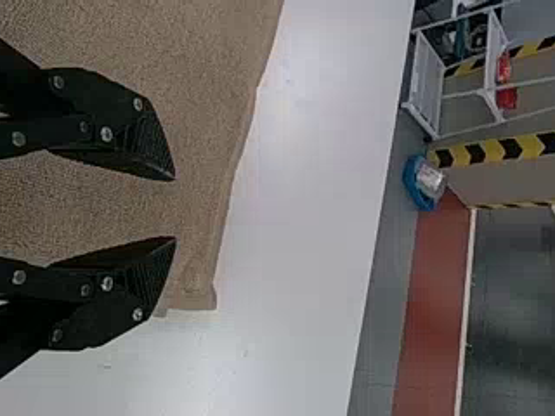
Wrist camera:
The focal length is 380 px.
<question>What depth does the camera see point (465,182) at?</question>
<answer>242.7 centimeters</answer>
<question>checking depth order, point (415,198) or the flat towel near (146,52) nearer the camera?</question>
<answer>the flat towel near (146,52)</answer>
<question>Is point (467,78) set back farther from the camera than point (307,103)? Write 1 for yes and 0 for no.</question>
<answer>1</answer>
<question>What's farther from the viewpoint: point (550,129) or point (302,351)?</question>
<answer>point (550,129)</answer>
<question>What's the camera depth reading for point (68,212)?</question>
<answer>23.6 centimeters</answer>
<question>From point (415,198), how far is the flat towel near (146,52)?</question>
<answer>209.5 centimeters</answer>
